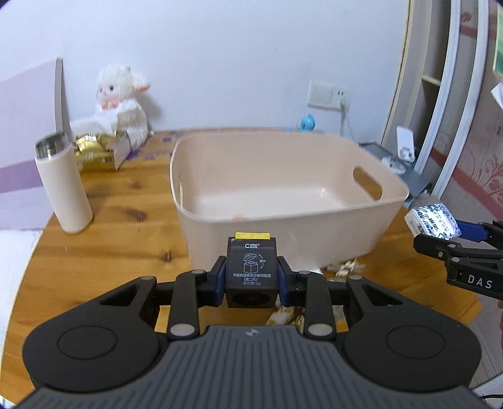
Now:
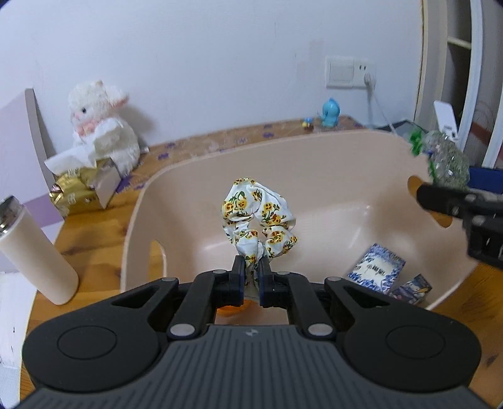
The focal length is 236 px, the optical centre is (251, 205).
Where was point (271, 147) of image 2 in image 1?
[260, 134]
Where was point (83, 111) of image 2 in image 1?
[111, 88]
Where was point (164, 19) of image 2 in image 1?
[189, 28]
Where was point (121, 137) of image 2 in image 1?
[137, 117]
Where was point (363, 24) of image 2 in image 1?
[347, 57]
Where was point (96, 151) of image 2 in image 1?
[117, 123]
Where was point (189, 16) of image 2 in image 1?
[209, 30]
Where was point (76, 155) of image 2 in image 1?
[100, 122]
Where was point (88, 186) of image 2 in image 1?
[108, 149]
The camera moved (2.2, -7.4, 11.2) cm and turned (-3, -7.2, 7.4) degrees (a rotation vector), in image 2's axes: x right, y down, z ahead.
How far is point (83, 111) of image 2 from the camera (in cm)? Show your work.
Same point in image 1: (111, 88)
Lens distortion: too large to triangulate
Estimated depth ≈ 36.1 cm
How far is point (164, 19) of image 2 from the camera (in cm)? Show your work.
Same point in image 1: (189, 28)
Lens distortion: too large to triangulate
Estimated depth ≈ 36.9 cm
